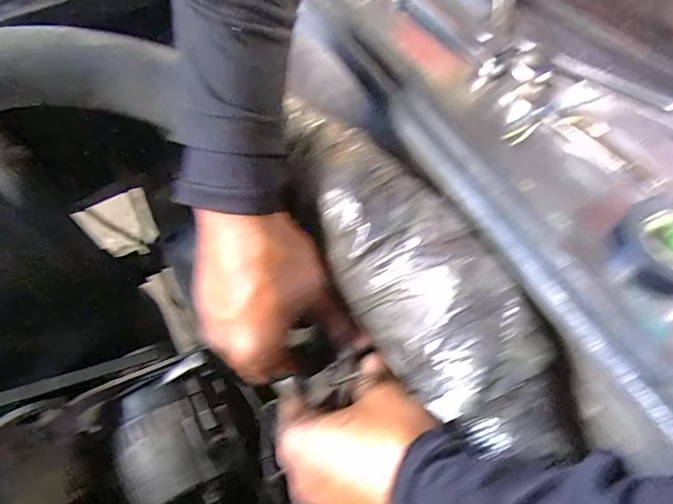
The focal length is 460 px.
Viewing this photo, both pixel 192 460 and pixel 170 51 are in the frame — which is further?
pixel 192 460

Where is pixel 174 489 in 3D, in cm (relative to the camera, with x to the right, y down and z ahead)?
(-13.9, 20.3, 39.3)

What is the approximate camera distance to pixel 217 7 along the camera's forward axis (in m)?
0.228

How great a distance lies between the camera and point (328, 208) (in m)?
0.277

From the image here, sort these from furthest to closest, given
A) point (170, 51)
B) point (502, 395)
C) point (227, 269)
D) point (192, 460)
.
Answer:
point (192, 460), point (170, 51), point (227, 269), point (502, 395)

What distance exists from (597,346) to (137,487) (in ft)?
1.230

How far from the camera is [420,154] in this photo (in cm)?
29.6

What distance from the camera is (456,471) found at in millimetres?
201

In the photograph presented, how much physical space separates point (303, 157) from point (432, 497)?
0.653 feet

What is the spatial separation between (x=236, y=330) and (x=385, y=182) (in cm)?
12.4

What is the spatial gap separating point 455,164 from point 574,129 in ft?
0.294

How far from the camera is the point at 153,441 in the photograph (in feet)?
1.347

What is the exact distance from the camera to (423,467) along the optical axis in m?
0.205

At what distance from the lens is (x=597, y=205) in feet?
0.901

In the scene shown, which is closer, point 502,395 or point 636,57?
point 502,395

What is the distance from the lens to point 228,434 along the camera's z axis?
0.426 metres

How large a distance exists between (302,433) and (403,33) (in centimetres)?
30.4

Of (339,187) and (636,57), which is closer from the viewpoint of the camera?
(339,187)

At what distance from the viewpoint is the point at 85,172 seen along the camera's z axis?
0.495 metres

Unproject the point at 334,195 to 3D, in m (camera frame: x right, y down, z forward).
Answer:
(-0.001, -0.034, 0.276)

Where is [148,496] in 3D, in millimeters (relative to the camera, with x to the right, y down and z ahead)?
(-159, 207, 387)

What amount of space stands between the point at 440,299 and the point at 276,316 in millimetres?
93

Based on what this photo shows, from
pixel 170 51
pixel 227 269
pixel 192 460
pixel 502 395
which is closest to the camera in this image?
pixel 502 395
